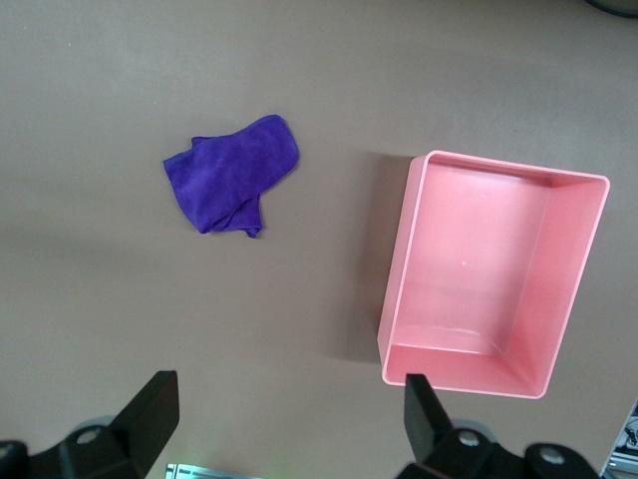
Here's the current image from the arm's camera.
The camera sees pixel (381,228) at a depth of 58.6 centimetres.
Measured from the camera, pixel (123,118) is 53.5 centimetres away.
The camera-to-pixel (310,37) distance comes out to 51.9 centimetres.
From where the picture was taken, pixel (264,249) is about 58.9 centimetres away.
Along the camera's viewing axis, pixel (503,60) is 53.4 centimetres out.
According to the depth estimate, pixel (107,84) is 52.4 centimetres from the camera.
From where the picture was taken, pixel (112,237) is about 57.5 centimetres away.
